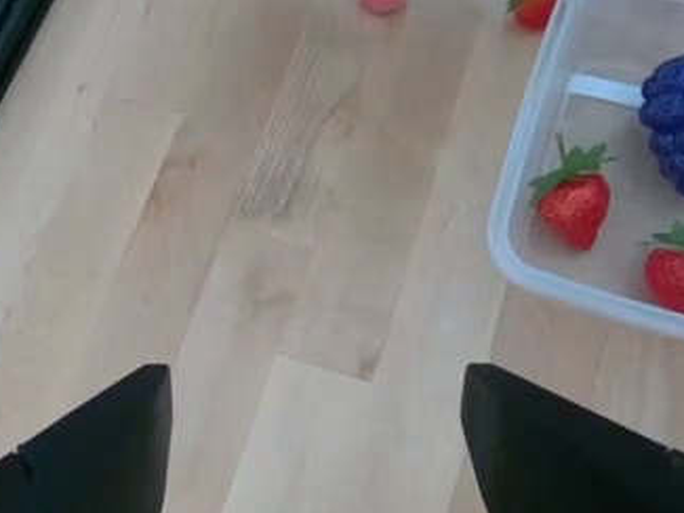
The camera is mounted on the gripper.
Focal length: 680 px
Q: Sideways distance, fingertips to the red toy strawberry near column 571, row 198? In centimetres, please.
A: right: 12.8
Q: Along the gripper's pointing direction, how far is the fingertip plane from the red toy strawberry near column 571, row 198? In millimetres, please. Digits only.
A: 201
